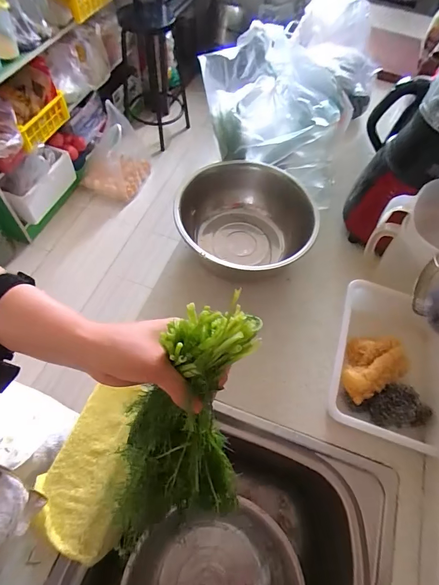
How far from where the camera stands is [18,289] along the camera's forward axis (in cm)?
33.4

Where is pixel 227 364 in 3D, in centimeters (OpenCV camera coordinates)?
(0.7, 6.3, 30.7)

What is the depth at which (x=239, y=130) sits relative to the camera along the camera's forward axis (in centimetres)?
66.1

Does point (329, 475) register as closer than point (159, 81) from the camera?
Yes

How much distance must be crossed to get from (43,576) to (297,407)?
421 millimetres

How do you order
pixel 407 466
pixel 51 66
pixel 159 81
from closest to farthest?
1. pixel 407 466
2. pixel 51 66
3. pixel 159 81

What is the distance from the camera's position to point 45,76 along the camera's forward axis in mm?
1352

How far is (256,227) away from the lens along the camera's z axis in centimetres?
76.4

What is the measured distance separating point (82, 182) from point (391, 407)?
1.714 metres

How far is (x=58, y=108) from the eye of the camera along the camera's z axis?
1.433m

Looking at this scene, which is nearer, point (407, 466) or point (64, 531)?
point (64, 531)

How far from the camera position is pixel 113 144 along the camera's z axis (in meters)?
1.786

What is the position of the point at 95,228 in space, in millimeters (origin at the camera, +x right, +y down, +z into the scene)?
(-604, -313, 1698)

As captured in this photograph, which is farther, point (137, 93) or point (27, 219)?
point (137, 93)

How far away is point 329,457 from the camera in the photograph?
546 mm

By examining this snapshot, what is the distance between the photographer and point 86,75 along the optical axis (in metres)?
1.497

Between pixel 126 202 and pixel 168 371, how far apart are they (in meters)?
1.571

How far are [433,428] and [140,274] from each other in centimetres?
131.7

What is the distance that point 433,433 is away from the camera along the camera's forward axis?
1.758ft

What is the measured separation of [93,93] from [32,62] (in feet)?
0.908

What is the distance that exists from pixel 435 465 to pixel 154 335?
0.469m

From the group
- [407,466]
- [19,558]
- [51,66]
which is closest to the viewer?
[19,558]

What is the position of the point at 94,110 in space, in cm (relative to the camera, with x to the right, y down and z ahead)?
(-60.7, -88.1, 168.5)
